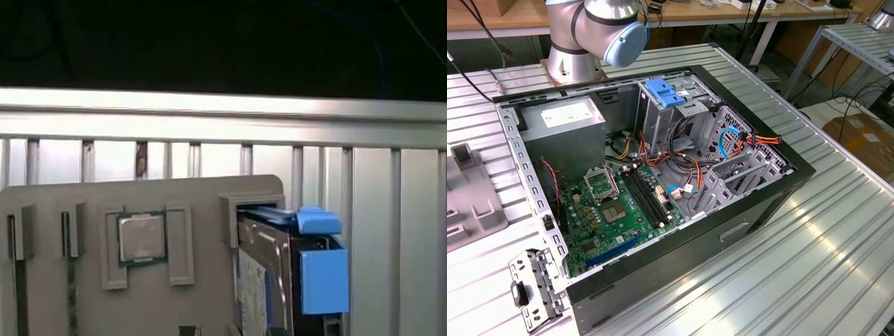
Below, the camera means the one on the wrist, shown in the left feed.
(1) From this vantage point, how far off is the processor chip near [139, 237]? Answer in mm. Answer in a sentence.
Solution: The camera is separated from the processor chip near [139, 237] by 321 millimeters.
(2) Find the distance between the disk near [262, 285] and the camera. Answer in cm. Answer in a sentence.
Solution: In this image, the depth of the disk near [262, 285] is roughly 23.9 centimeters.
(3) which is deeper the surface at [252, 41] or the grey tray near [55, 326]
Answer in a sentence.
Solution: Of the two, the surface at [252, 41] and the grey tray near [55, 326], the farther is the surface at [252, 41].
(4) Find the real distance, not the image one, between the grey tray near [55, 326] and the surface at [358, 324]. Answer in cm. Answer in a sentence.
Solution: distance from the grey tray near [55, 326] to the surface at [358, 324] is roughly 22.9 centimeters
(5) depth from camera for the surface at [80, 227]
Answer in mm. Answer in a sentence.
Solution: Looking through the camera, the surface at [80, 227] is about 310 millimeters away.
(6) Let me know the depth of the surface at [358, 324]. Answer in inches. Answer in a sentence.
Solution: The camera sees the surface at [358, 324] at a depth of 14.1 inches.
